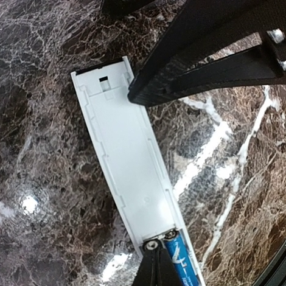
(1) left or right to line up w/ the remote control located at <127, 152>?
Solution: left
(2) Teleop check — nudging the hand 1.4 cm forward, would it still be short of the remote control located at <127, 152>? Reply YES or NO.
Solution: YES.
